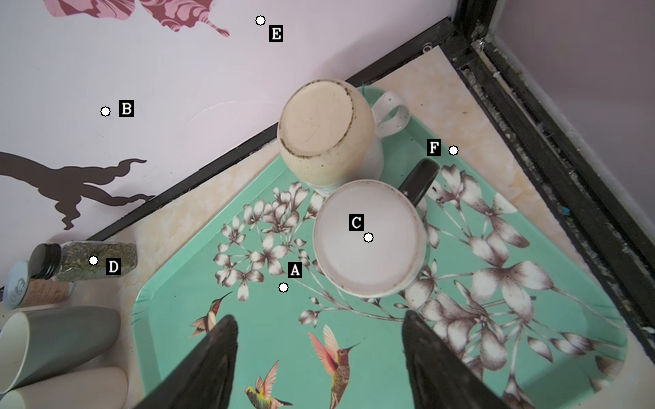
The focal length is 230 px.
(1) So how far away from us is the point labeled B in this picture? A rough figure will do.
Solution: 11 inches.
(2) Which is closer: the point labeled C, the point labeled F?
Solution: The point labeled C.
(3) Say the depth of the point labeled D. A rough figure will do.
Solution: 13 inches.
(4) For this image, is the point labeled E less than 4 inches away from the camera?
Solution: Nope.
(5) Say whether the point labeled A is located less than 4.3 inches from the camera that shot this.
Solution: Nope.
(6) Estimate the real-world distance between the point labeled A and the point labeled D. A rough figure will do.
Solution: 11 inches.
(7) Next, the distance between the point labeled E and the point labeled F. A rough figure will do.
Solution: 9 inches.
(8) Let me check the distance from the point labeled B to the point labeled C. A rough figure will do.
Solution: 14 inches.
